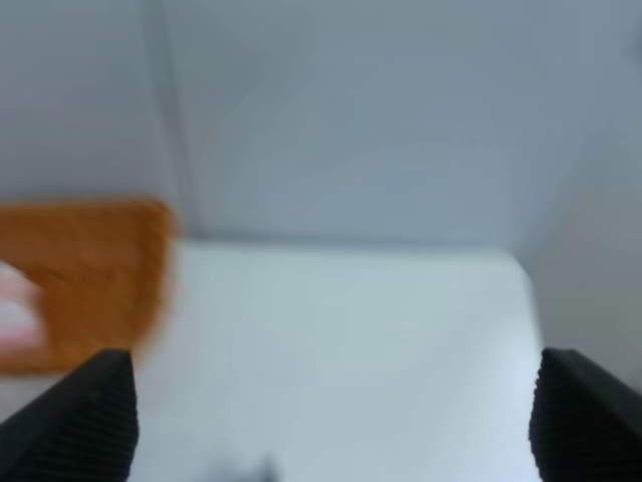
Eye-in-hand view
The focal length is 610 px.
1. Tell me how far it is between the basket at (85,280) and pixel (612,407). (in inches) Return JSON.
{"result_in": 25.6}
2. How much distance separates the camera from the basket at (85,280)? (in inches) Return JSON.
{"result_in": 26.4}
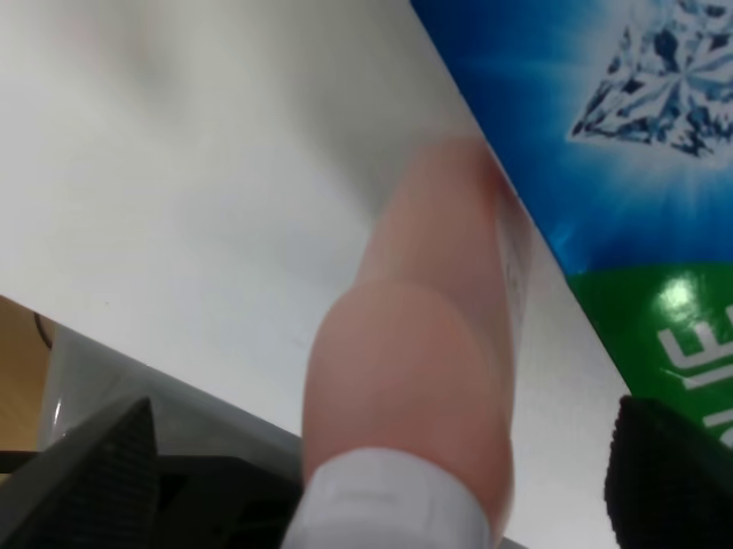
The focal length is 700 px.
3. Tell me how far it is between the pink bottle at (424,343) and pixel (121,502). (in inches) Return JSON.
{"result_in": 2.0}
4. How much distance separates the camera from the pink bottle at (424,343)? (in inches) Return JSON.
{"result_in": 3.9}
